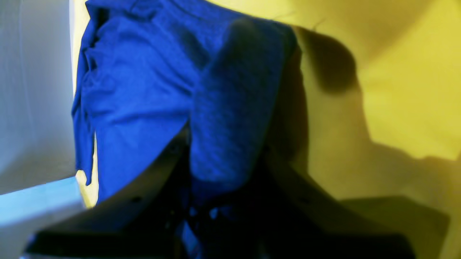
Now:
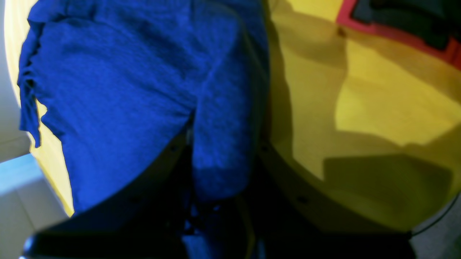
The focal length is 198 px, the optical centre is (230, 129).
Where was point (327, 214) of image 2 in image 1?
on the gripper
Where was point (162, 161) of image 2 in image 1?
on the gripper
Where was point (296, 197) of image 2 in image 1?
on the gripper
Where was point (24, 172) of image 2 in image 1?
[66, 193]
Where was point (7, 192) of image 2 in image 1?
[46, 213]
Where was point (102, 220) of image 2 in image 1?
on the gripper
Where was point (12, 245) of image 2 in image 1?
out of view
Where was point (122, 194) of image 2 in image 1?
on the gripper
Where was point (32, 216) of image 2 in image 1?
hidden
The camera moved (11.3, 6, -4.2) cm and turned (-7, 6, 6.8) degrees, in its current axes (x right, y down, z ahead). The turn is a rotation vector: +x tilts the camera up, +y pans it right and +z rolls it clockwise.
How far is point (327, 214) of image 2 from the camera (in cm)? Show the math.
Same point in image 1: it moves with the camera, so can't triangulate
Depth ≈ 5.3 cm
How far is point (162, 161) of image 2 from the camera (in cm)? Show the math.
Same point in image 1: it moves with the camera, so can't triangulate
Depth ≈ 7.8 cm
